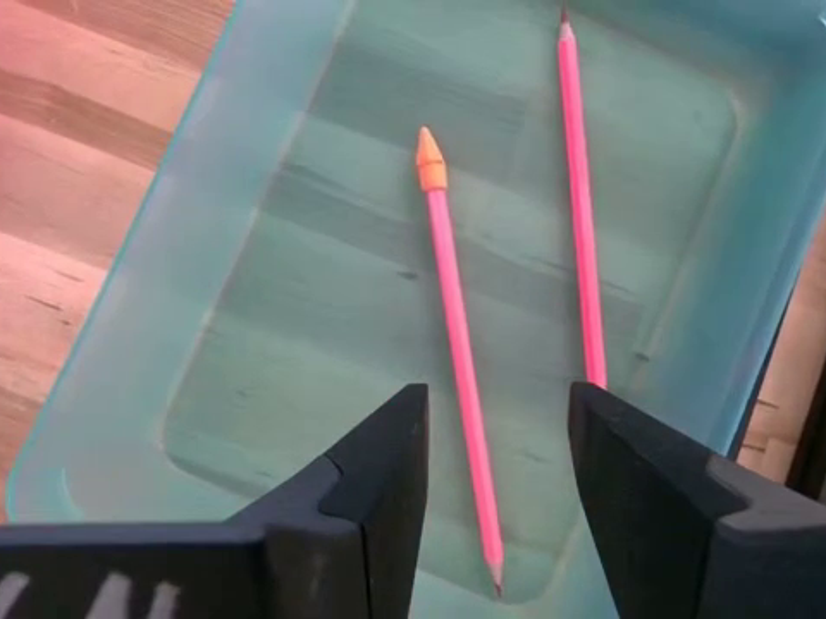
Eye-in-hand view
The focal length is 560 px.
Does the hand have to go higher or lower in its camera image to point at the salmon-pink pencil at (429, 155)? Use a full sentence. To aim directly at the salmon-pink pencil at (429, 155), the end effector must shift, in its own camera frame, up.
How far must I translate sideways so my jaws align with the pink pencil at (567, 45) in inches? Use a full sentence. The horizontal offset in the image from the tool tip to the pink pencil at (567, 45) is 1.5 inches right.
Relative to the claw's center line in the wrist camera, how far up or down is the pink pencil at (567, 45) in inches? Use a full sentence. According to the wrist camera, the pink pencil at (567, 45) sits relative to the claw's center line at 3.1 inches up.
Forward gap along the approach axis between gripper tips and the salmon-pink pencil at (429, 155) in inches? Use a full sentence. The fingertips would draw level with the salmon-pink pencil at (429, 155) after a forward move of 5.5 inches.
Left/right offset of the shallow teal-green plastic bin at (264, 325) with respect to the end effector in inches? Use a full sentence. The lateral move that lines the hand up with the shallow teal-green plastic bin is 3.4 inches left.
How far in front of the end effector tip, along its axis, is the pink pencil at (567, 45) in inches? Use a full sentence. Looking down the gripper's axis, the fingertips are behind the pink pencil at (567, 45) by 6.4 inches.
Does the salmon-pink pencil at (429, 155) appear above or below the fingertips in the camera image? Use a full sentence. The salmon-pink pencil at (429, 155) appears above the fingertips in the camera image.
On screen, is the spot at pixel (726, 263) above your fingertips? Yes.
